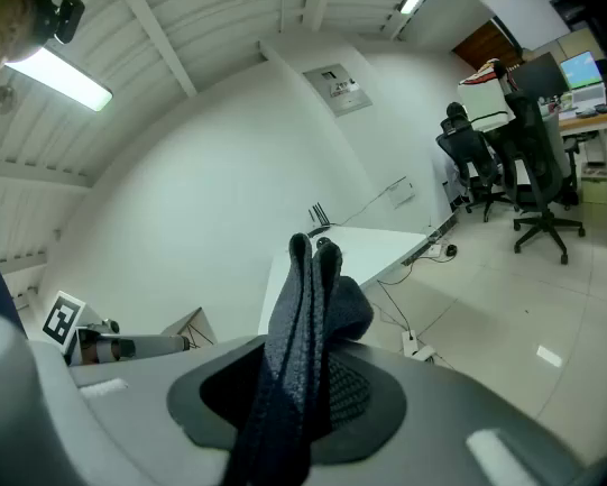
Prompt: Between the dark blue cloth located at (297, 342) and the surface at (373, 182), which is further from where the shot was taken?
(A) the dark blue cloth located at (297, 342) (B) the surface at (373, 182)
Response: B

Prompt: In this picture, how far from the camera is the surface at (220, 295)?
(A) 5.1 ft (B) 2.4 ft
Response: A

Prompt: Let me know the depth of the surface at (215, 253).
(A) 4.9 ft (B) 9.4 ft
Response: A

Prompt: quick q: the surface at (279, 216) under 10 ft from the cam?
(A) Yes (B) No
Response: A

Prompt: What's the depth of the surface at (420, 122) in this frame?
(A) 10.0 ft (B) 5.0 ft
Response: B

